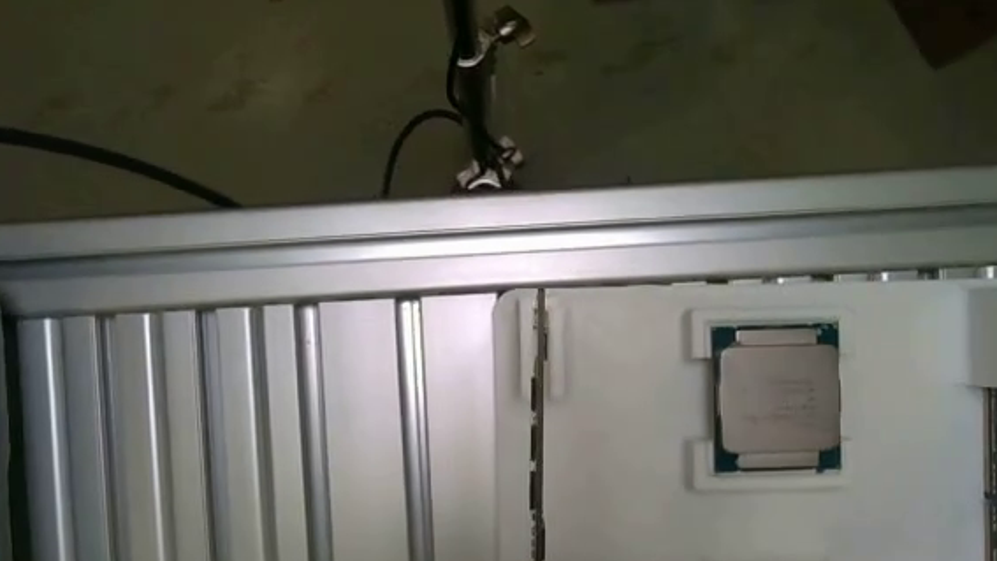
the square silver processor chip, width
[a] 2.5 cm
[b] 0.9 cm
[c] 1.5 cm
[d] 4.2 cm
d
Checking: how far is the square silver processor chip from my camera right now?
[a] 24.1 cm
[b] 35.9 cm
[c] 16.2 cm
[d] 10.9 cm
a
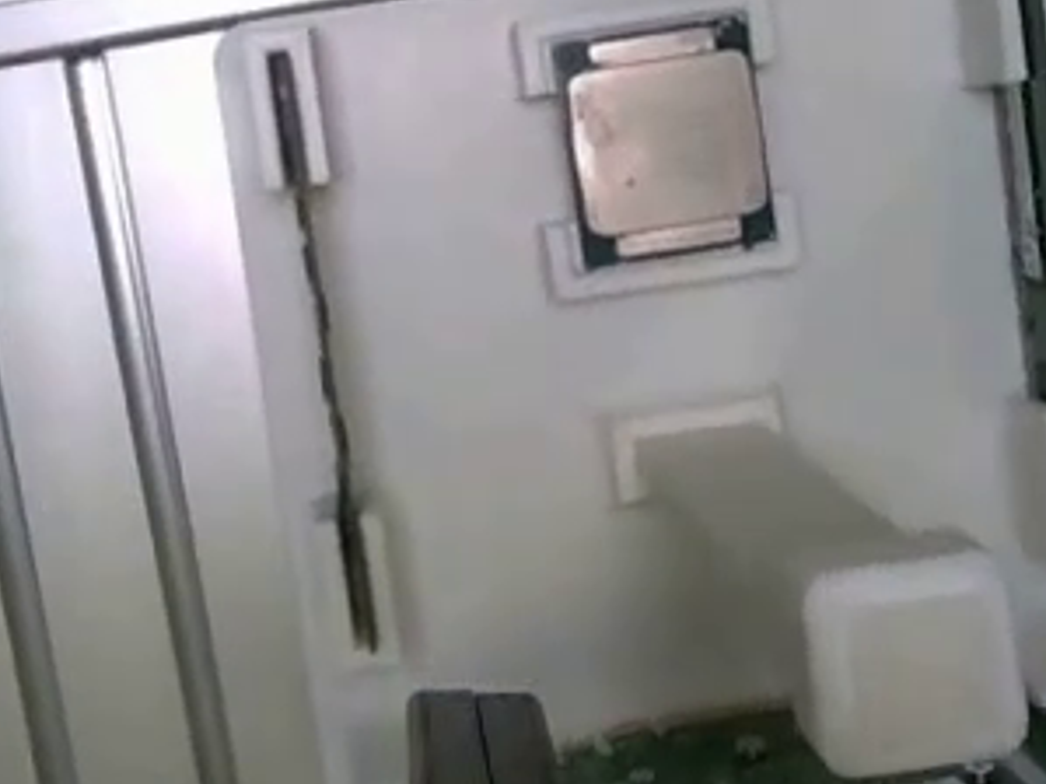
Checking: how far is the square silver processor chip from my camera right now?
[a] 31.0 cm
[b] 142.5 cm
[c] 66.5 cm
a
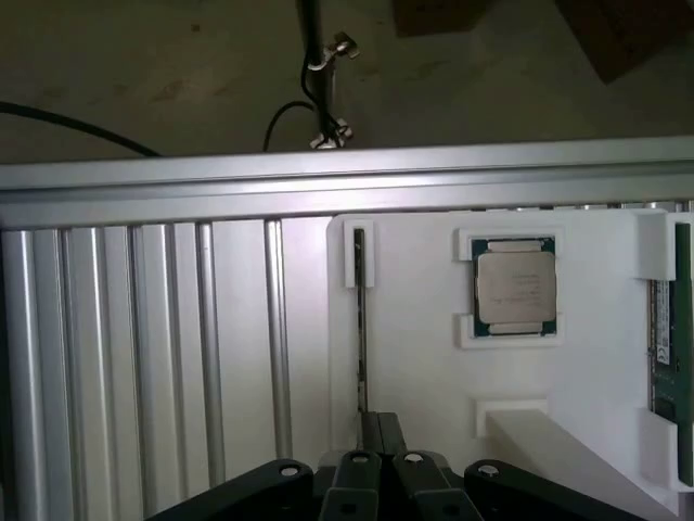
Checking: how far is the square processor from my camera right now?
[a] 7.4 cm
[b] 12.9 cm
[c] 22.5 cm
c
